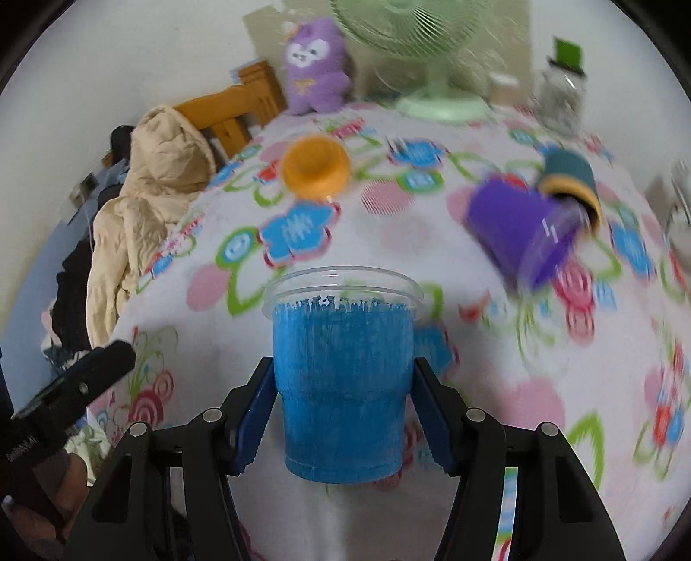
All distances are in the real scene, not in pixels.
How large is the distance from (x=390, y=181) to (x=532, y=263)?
0.596 feet

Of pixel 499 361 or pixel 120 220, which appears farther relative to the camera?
pixel 120 220

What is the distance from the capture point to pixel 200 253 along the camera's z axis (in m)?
0.269

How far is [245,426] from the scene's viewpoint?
0.072 metres

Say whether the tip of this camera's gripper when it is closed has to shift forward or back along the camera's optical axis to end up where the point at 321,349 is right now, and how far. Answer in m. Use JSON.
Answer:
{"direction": "back", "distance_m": 0.040}

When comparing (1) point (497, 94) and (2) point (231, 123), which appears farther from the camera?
(2) point (231, 123)

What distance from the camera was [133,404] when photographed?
0.182 m

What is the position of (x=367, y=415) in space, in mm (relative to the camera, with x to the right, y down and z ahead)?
(8, 42, 86)

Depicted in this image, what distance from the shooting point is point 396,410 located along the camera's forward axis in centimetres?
9.3

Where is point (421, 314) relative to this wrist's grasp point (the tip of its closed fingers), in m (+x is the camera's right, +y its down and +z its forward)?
(0.052, -0.023, 0.047)

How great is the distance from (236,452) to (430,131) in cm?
40.8

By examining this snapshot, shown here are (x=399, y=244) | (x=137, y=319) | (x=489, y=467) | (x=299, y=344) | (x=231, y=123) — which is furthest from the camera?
(x=231, y=123)

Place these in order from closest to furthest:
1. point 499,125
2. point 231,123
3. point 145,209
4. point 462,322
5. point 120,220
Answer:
point 462,322 < point 499,125 < point 120,220 < point 145,209 < point 231,123

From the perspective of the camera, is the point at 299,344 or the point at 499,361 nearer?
the point at 299,344

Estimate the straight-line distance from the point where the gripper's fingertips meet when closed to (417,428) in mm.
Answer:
60

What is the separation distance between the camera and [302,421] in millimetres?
89

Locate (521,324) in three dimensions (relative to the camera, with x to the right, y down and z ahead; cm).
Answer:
(12.4, 2.0, 15.4)

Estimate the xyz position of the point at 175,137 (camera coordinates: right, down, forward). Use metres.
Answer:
(-0.457, -0.429, 0.523)

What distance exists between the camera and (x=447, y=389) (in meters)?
0.089

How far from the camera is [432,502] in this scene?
0.111 m

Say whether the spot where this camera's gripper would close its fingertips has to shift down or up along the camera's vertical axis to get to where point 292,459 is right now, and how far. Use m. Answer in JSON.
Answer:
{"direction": "down", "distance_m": 0.028}

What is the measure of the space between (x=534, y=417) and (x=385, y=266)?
0.154m

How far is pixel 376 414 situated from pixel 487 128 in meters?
0.420

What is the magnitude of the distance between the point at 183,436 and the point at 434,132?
0.411 m

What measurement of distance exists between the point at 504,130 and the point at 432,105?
12.3 cm

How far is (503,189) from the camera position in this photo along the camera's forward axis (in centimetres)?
15.1

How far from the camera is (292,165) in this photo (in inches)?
9.45
